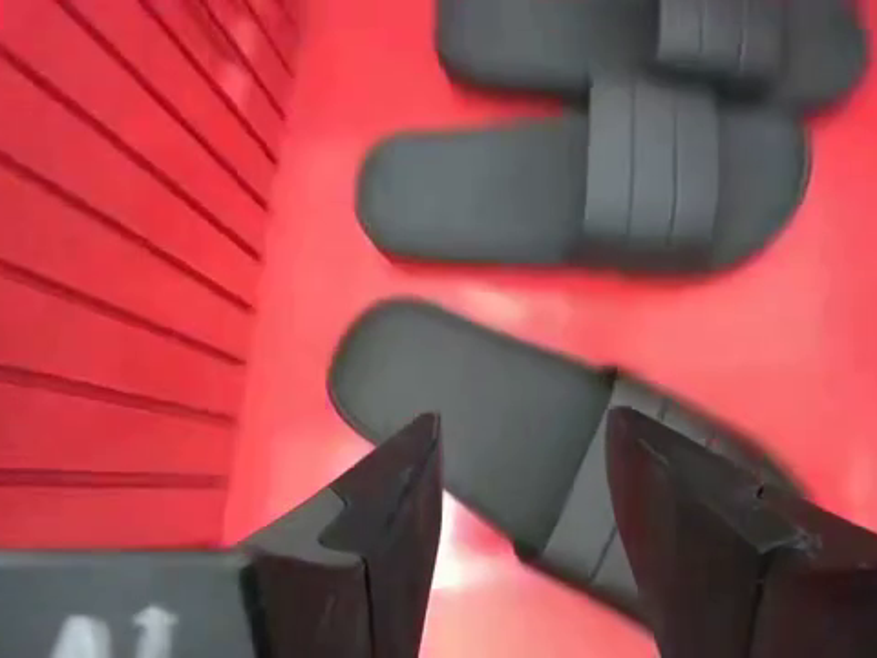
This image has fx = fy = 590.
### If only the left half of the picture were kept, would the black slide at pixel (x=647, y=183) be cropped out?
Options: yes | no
yes

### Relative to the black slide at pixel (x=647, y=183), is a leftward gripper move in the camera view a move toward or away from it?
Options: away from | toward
away from

